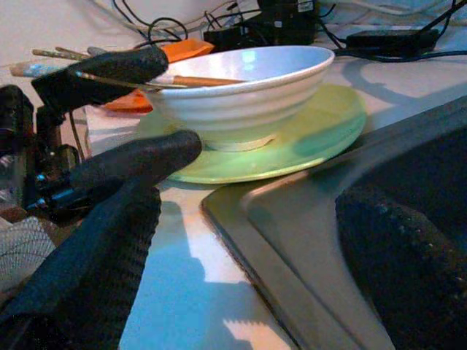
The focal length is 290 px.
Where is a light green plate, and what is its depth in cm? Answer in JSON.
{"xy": [326, 127], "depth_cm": 25.1}
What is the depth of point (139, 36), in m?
0.708
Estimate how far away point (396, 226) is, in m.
0.071
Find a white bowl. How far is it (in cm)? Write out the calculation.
Pixel: (238, 117)
Opposite edges: (158, 111), (315, 90)
Size in the image = √((315 − 158)² + (111 − 90)²) = 158 px
True size ≈ 10.8 cm
Depth = focal length × true size / size in the image = 290 × 10.8 / 158 = 19.8 cm
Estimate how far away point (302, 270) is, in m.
0.146
